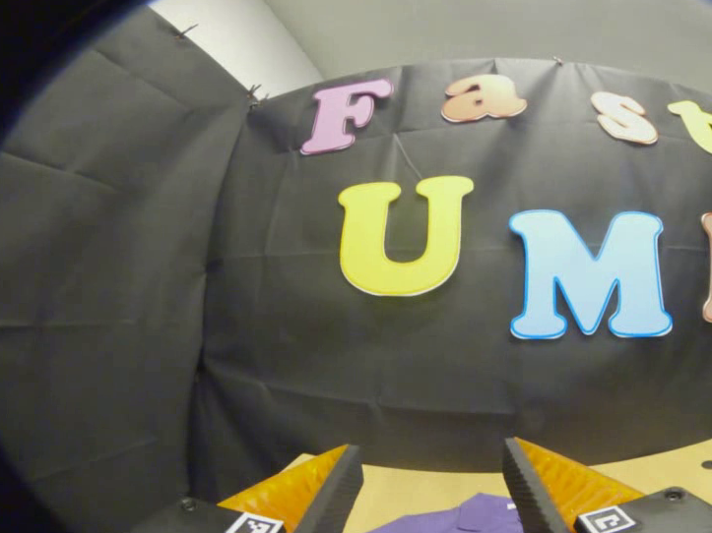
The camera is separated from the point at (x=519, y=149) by 72cm.
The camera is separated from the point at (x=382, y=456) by 63cm.
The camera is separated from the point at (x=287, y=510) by 7cm.
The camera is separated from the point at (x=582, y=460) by 44cm.
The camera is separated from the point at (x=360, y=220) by 85cm.
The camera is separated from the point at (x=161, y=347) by 85cm.
